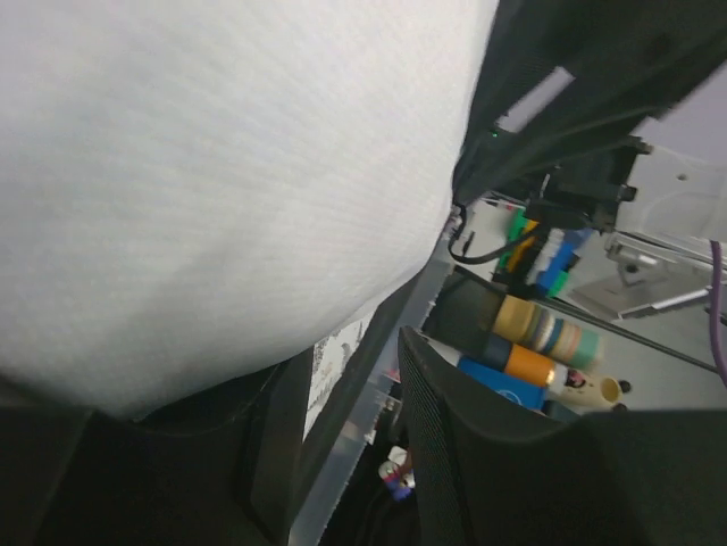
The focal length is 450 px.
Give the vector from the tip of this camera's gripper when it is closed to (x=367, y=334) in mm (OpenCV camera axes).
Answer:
(10, 22, 157)

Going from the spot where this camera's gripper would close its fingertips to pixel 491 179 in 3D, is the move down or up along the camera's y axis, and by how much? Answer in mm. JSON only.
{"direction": "up", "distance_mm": 57}

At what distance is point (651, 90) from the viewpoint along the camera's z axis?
0.165m

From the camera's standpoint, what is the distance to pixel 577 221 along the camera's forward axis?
0.406m

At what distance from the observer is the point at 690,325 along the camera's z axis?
3090 millimetres

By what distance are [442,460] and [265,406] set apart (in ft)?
0.106

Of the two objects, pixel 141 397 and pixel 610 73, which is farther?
pixel 610 73

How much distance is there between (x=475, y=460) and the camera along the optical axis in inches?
1.91

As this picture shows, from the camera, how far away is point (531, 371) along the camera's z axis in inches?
106.06

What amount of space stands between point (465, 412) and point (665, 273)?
2.892 ft

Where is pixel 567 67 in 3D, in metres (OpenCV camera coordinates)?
(0.089, -0.088, 0.185)

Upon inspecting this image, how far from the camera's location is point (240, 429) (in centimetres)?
6.2

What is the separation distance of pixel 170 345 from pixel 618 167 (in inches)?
16.59

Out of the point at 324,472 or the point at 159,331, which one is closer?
the point at 159,331

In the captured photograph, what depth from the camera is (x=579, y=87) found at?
15.2 centimetres

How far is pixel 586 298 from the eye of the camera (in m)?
1.035

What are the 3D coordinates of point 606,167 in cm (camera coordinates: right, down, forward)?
(22.3, -9.7, 39.2)

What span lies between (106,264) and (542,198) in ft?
1.395

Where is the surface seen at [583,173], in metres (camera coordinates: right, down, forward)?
(0.206, -0.093, 0.399)

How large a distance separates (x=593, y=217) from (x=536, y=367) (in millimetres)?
2536

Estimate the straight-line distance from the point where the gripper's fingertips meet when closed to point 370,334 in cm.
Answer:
17.5

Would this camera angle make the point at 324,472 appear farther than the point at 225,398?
Yes

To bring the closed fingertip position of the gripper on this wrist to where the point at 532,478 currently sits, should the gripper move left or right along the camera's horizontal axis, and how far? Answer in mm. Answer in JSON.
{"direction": "right", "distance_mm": 18}

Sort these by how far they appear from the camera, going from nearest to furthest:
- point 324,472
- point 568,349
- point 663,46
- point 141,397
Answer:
point 141,397 → point 663,46 → point 324,472 → point 568,349

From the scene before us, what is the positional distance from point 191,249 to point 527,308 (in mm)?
2933

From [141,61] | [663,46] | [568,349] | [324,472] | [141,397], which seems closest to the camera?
[141,61]

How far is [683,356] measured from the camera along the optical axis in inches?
118.33
